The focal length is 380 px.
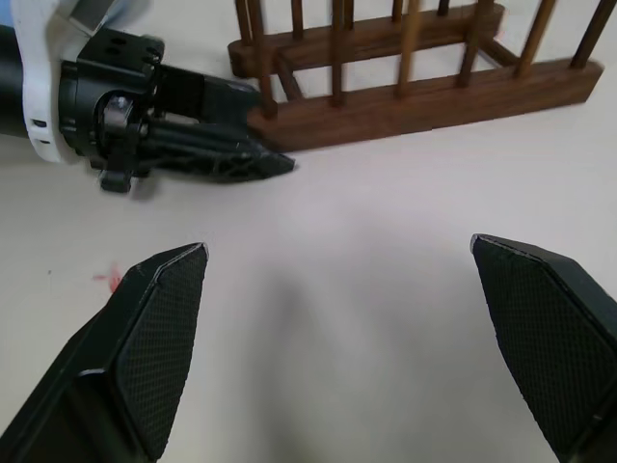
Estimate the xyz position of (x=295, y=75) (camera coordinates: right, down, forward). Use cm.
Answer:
(-0.6, -11.1, 27.2)

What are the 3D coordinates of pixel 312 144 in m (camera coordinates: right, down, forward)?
(0.005, -0.048, 0.212)

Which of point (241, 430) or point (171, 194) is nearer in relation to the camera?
point (241, 430)

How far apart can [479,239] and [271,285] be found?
8.2 centimetres

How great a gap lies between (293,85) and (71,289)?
17.1 cm

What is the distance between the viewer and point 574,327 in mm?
64

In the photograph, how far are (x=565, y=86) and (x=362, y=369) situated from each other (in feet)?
0.67

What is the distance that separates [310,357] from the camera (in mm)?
134

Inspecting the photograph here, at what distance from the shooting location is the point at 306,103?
0.21m

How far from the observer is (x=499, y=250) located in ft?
0.30

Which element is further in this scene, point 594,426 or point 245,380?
point 245,380

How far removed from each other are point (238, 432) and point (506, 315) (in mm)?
87

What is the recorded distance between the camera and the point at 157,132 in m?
0.18

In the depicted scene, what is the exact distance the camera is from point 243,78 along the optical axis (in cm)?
27.3

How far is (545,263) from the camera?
7.5cm

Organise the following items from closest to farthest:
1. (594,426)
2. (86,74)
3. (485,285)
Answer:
(594,426) < (485,285) < (86,74)

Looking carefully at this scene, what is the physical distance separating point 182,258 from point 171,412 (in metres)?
0.03

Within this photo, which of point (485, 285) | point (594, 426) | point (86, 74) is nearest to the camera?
point (594, 426)

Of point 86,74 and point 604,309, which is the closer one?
point 604,309

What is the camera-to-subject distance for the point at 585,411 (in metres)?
0.06

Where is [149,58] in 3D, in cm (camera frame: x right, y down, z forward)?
(-7.1, -8.0, 17.5)

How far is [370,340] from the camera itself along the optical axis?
0.14 m

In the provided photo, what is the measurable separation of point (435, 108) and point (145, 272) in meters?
0.19
